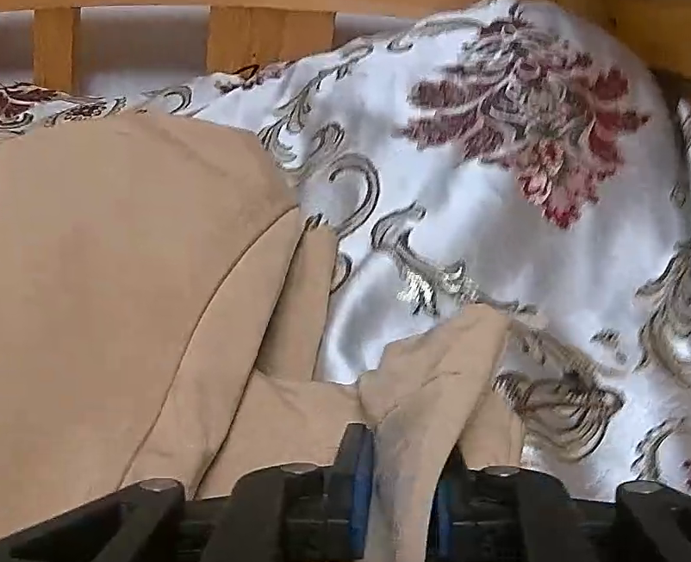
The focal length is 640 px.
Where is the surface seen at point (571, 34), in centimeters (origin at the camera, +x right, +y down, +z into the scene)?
(15.9, -17.7, 41.7)

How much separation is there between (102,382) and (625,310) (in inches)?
8.89

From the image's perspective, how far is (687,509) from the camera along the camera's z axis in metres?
0.08

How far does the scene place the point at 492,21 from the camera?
1.447ft

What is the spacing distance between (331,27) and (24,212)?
42.3cm

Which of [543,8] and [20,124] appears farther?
[20,124]

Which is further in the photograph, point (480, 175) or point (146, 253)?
point (480, 175)

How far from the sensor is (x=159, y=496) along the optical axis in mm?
84

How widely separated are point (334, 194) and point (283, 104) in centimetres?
13.3

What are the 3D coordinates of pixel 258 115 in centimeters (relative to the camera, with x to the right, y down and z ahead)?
(-6.3, -11.8, 44.7)

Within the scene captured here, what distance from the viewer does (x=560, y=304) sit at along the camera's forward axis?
0.29 m

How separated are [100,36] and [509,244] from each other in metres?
0.49

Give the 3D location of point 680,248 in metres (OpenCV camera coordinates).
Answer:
(0.173, -0.017, 0.303)

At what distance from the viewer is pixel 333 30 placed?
0.57 meters

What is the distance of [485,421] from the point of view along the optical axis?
12.8cm

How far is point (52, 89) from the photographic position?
586 millimetres

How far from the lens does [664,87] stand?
41.3 cm

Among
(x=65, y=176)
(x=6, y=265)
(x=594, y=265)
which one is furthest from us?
(x=594, y=265)

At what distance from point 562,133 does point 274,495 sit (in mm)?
316

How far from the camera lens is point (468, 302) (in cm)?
27.9

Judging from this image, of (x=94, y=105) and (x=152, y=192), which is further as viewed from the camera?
(x=94, y=105)

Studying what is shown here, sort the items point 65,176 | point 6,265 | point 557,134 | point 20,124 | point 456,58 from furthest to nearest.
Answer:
1. point 20,124
2. point 456,58
3. point 557,134
4. point 65,176
5. point 6,265

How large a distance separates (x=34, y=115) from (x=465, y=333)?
0.52 metres
